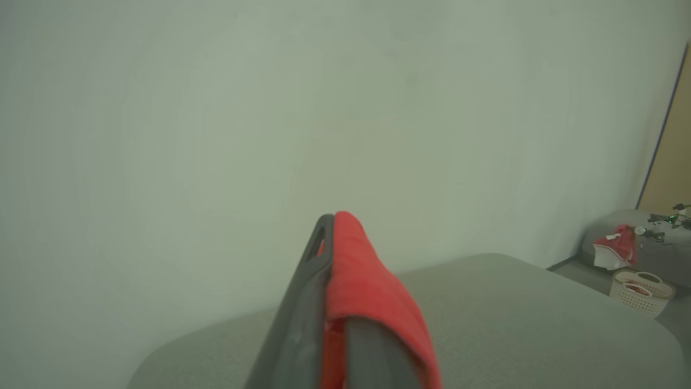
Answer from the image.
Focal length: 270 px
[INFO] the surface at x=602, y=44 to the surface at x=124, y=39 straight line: 123.4 centimeters
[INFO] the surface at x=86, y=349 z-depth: 43.4 centimeters
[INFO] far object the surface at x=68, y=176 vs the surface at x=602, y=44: the surface at x=602, y=44
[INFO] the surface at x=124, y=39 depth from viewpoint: 32.9 centimeters
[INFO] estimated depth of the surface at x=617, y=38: 80.3 centimeters
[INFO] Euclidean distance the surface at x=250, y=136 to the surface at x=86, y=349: 47.6 centimeters
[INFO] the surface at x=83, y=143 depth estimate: 34.7 centimeters
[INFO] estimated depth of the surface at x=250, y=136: 44.0 centimeters
